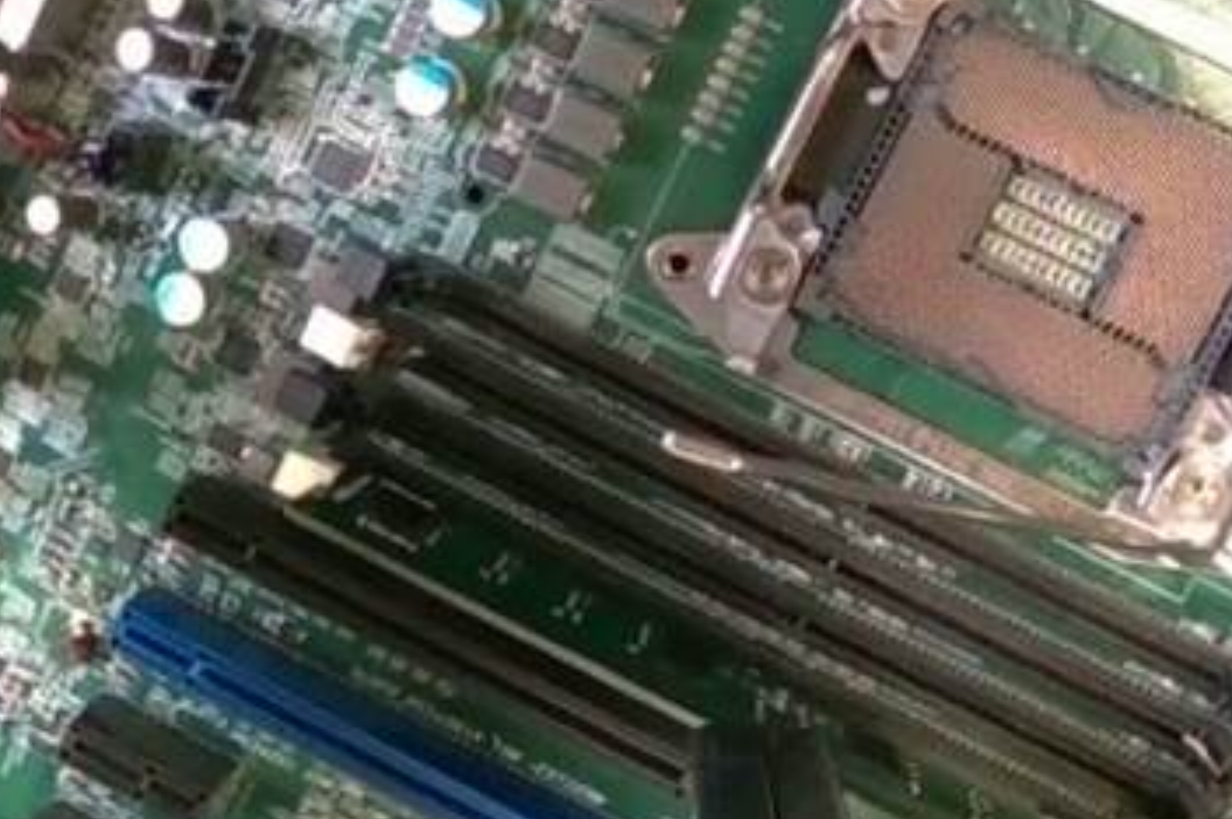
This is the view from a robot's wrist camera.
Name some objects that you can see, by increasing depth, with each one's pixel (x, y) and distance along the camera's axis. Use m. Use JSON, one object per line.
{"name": "black memory slot", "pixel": [313, 565], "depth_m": 0.207}
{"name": "black memory slot", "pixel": [113, 743], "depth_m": 0.213}

